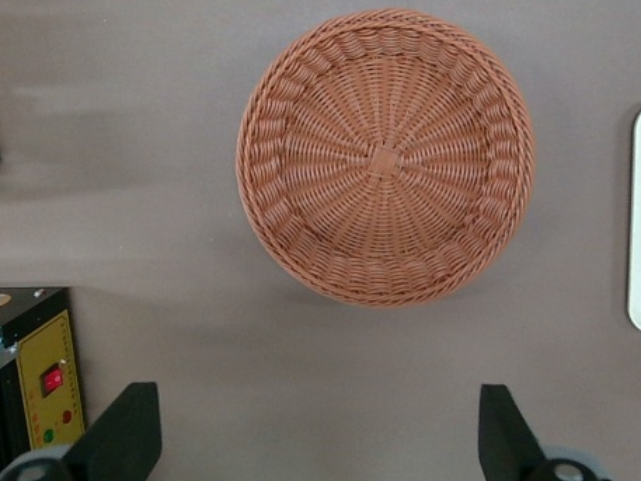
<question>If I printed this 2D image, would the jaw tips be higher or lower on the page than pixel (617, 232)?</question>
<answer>lower</answer>
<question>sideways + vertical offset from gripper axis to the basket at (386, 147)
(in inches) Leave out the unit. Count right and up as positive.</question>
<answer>+1.5, +2.2</answer>
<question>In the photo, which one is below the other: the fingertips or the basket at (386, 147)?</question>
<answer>the fingertips</answer>
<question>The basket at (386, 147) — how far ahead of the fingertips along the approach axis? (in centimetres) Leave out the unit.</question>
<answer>42.7</answer>
